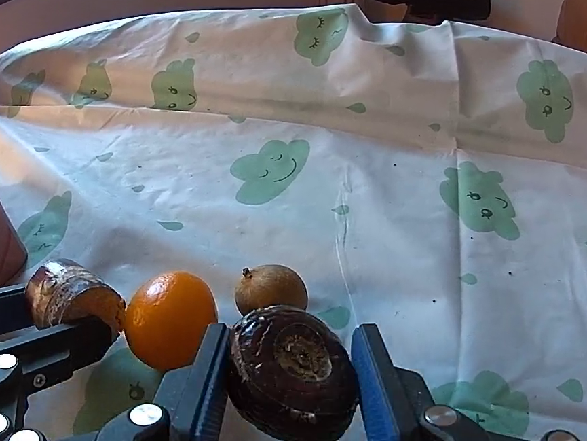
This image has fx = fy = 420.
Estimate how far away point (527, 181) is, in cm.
22.8
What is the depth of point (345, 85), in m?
0.278
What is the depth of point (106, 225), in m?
0.217
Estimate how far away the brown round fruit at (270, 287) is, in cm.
16.4
